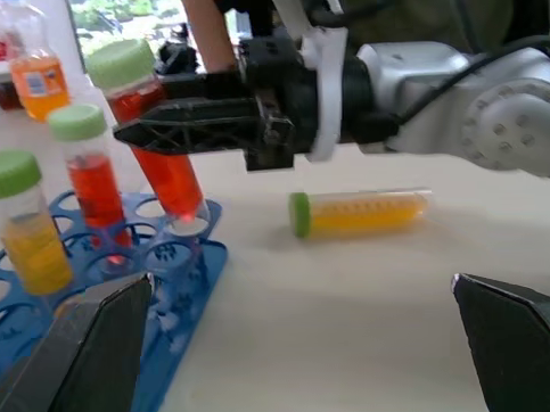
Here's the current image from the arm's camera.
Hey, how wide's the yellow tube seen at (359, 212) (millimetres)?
38 mm

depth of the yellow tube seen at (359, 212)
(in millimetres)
373 mm

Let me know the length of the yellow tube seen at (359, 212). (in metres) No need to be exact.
0.11 m

